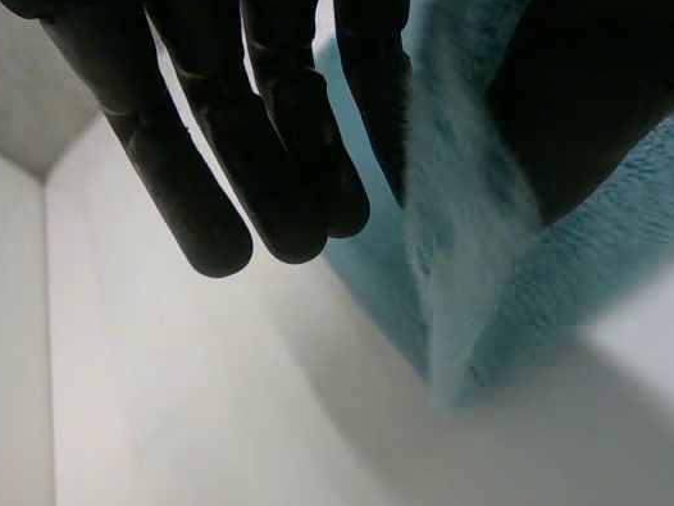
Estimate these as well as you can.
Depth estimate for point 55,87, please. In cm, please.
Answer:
63.8 centimetres
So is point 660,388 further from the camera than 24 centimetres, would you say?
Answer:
No
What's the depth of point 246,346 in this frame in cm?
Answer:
26.8 centimetres
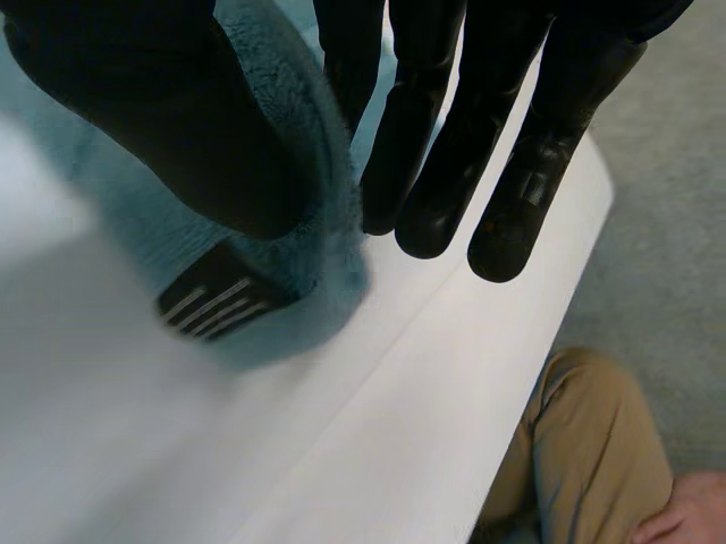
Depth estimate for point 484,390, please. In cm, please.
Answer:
34.3 centimetres
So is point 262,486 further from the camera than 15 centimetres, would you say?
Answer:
Yes
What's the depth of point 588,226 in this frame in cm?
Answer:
56.3 centimetres
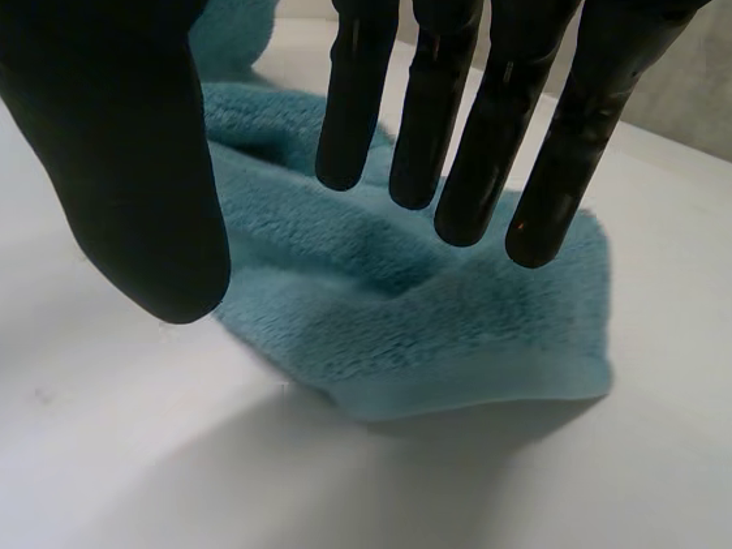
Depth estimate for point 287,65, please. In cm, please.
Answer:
59.7 centimetres
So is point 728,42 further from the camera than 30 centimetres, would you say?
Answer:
Yes
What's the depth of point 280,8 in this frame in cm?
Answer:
82.3 centimetres
